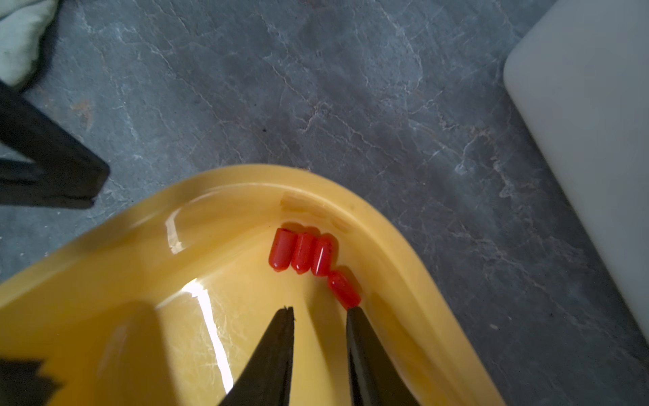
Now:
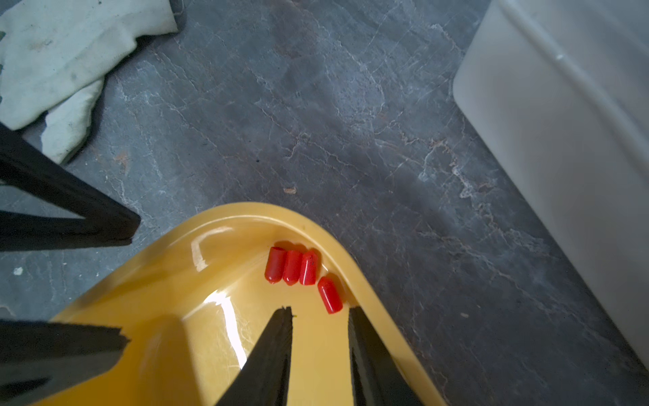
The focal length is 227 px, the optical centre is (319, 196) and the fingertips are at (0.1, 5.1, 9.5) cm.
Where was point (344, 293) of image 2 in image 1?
[362, 290]
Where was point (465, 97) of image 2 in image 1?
[518, 81]
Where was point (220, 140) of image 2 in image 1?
[217, 99]
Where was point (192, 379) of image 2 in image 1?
[166, 377]
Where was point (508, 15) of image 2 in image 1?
out of view
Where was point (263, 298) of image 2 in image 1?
[261, 287]
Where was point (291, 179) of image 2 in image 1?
[306, 157]
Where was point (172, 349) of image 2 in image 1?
[141, 343]
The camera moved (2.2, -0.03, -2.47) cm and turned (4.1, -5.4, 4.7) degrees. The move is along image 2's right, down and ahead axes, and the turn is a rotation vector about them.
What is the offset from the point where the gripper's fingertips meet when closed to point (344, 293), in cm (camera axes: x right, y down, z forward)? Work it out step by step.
Match in image 1: (362, 290)
Lens distortion: small
Without the rotation = (362, 290) rotated by (-4.1, 5.4, -4.7) degrees = (395, 307)
Parallax in x = 395 - 344 = 51 px
Pixels from centre = 395 - 319 = 76 px
Depth = (focal length * move right - pixels from centre * move ahead) / parallax = (227 * 2.2 - 76 * (-2.47)) / 51 = (499.4 - (-187.72)) / 51 = 687.12 / 51 = 13.5 cm
Right of the camera ~ 1.5 cm
Down from the camera ~ 5.4 cm
From the fingertips = (right, down, depth) - fingertips = (1.5, 5.4, 13.5) - (0.1, 5.1, 9.5) = (1.4, 0.3, 4.0) cm
Is that point where the fingertips would close? no
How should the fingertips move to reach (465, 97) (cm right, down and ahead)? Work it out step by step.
Match in image 1: (518, 81)
Lens distortion: small
Without the rotation = (518, 81) rotated by (-4.1, 5.4, -4.7) degrees = (540, 74)
Parallax in x = 540 - 465 = 75 px
Pixels from centre = 540 - 319 = 221 px
Depth = (focal length * move right - pixels from centre * move ahead) / parallax = (227 * 2.2 - 221 * (-2.47)) / 75 = (499.4 - (-545.87)) / 75 = 1045.27 / 75 = 13.9 cm
Right of the camera ~ 8.9 cm
Down from the camera ~ -5.6 cm
From the fingertips = (right, down, depth) - fingertips = (8.9, -5.6, 13.9) - (0.1, 5.1, 9.5) = (8.8, -10.7, 4.4) cm
Is that point where the fingertips would close? no
